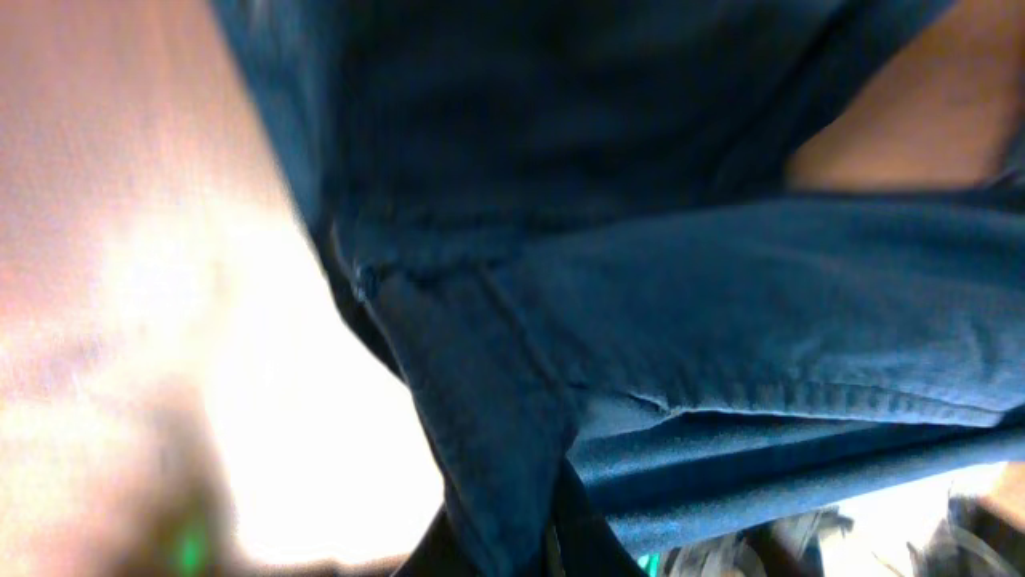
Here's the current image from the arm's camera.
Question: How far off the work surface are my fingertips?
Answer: The drop is 211 millimeters.

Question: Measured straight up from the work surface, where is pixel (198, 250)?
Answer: It's 0 millimeters up.

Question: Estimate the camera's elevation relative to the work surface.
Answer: It's 277 millimeters up.

